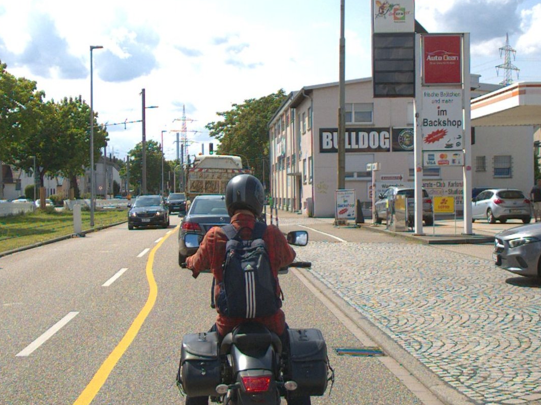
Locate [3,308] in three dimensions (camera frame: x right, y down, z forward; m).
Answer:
(-3.68, 1.40, 11.23)

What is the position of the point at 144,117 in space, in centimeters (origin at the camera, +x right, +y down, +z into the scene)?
(-1072, -690, 6957)

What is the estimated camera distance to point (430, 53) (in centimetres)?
2581

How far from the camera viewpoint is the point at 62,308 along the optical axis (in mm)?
11226

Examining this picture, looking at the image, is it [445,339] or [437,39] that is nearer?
[445,339]

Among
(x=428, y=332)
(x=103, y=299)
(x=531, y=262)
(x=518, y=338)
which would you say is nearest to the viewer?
(x=518, y=338)

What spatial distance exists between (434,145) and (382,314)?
16209 mm

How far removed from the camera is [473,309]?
10566 mm

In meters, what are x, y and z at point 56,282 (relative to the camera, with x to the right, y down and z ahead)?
(-3.79, 1.36, 14.53)

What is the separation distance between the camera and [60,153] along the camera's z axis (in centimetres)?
7304

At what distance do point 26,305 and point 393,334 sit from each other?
543 cm

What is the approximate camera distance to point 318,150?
49847 mm

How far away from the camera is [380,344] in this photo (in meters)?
8.85

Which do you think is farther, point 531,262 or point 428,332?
point 531,262

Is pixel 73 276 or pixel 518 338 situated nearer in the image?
pixel 518 338

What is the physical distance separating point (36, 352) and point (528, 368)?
182 inches

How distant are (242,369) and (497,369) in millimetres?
3437

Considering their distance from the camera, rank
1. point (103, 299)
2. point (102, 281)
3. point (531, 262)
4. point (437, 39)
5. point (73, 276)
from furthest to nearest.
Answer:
point (437, 39) > point (73, 276) > point (102, 281) > point (531, 262) > point (103, 299)

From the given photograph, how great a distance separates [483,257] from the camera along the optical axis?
18.4 meters

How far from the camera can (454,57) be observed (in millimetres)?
25864

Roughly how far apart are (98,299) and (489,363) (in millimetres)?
6433

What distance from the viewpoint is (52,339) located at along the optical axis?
874 cm

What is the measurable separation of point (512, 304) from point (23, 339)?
6.11m
